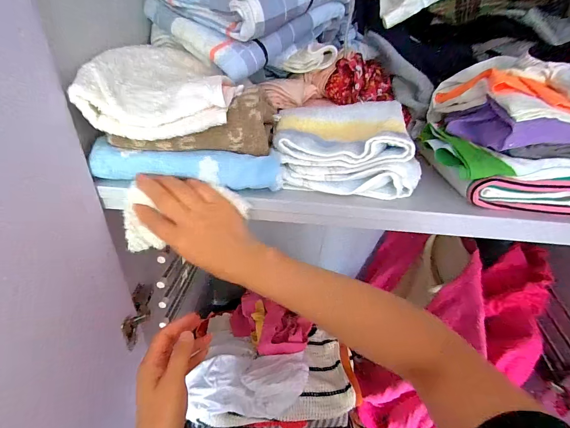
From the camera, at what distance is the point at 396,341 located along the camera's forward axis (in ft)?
0.900

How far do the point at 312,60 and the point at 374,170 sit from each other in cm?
21.4

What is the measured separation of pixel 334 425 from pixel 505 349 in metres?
0.471

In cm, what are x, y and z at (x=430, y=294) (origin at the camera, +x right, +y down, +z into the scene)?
(31.8, 17.5, 63.9)

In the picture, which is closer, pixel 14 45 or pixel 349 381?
pixel 14 45

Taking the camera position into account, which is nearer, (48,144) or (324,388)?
(48,144)

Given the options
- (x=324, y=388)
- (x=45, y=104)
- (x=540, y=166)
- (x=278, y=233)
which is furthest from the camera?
(x=278, y=233)

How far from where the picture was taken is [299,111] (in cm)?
41.4

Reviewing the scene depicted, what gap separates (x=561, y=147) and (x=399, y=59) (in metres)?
0.229

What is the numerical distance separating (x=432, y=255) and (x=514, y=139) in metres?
0.411

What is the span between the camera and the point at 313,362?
73.3 cm

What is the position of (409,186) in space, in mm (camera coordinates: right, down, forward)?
(143, -31, 340)

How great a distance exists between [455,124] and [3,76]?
0.455 meters

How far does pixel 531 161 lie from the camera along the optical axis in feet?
1.040

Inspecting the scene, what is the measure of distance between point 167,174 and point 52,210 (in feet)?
0.371

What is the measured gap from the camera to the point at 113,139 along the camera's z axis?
0.298 meters

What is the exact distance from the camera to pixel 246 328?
29.61 inches

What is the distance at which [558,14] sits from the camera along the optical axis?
386mm

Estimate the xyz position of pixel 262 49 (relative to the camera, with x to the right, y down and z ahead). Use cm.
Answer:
(-2.8, -19.9, 35.6)

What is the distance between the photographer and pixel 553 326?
0.510 m

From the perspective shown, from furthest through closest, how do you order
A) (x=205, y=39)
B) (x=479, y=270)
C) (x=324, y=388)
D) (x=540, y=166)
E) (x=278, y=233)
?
1. (x=278, y=233)
2. (x=324, y=388)
3. (x=479, y=270)
4. (x=205, y=39)
5. (x=540, y=166)

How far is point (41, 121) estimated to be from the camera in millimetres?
250

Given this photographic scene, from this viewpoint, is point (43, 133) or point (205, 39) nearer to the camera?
point (43, 133)
